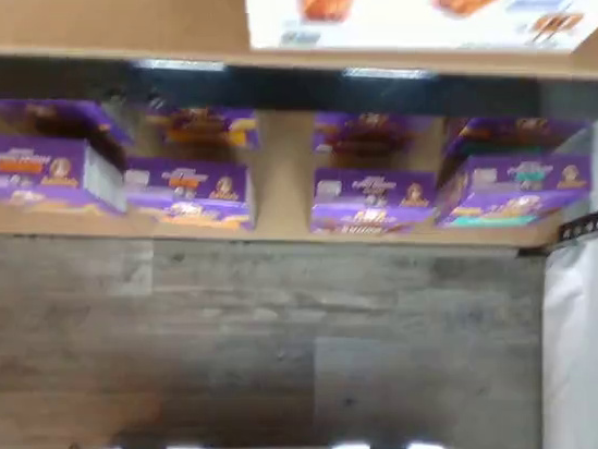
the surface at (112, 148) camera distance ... 0.950 m
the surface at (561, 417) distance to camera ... 0.930 m
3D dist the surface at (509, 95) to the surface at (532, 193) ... 0.457 m
